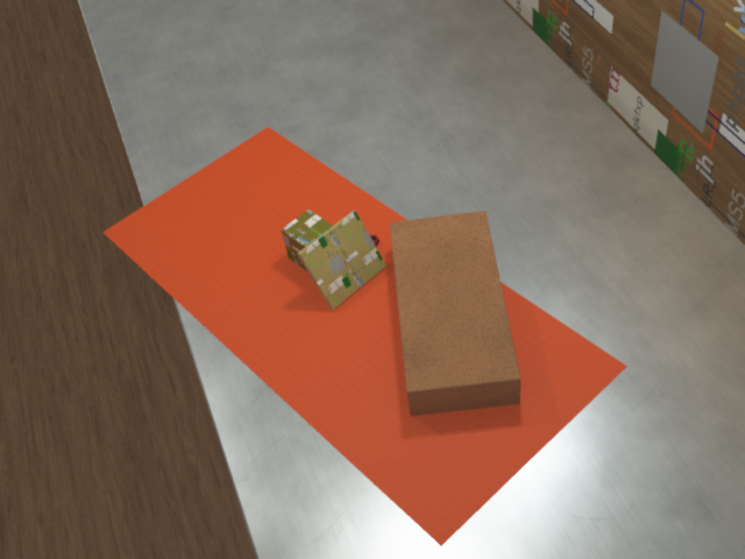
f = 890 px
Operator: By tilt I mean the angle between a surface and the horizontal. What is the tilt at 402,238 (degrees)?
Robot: 0°
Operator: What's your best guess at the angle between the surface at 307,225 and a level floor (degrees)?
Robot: 0°
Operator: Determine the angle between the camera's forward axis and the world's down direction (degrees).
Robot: 42°
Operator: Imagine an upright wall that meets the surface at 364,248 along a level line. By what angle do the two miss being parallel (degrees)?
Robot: 32°
